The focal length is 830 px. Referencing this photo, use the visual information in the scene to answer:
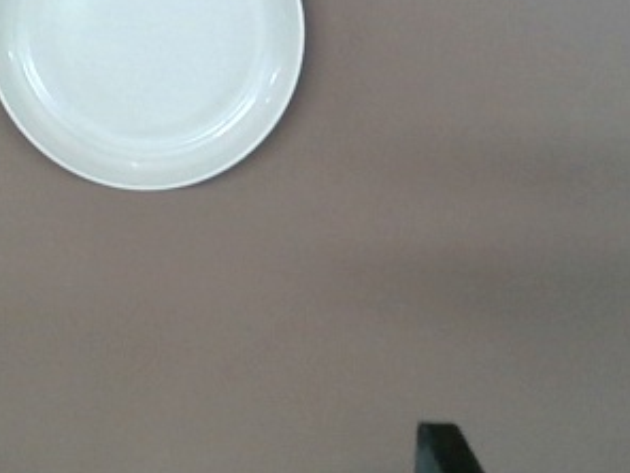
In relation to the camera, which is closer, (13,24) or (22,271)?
(13,24)

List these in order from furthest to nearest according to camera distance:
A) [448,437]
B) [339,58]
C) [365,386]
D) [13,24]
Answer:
[365,386] → [339,58] → [13,24] → [448,437]

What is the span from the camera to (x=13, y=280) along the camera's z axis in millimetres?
563

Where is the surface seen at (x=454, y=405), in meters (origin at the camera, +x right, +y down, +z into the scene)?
(0.098, 0.119, 0.618)

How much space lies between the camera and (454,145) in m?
0.557

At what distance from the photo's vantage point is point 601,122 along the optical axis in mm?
560

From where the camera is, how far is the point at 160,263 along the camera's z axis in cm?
56.6

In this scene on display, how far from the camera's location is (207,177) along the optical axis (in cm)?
52.8

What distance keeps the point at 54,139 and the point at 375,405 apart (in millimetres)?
294

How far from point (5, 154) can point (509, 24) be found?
34.3cm

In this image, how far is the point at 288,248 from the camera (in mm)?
570

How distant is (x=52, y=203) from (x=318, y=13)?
0.219 metres

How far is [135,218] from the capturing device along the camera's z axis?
0.555 m

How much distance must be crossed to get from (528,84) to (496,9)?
0.177 ft

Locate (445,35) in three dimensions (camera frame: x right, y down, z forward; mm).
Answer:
(84, -131, 532)

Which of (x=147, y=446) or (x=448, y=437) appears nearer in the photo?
(x=448, y=437)

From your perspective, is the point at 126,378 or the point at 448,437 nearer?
the point at 448,437

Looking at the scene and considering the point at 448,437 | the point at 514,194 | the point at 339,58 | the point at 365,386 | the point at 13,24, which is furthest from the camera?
the point at 365,386

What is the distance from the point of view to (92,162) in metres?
0.523

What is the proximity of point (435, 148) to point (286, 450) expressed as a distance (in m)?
0.245

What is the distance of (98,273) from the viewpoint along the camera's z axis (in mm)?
566

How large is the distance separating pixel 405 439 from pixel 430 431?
0.483 metres

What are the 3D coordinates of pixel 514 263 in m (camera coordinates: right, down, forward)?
(0.135, 0.016, 0.587)
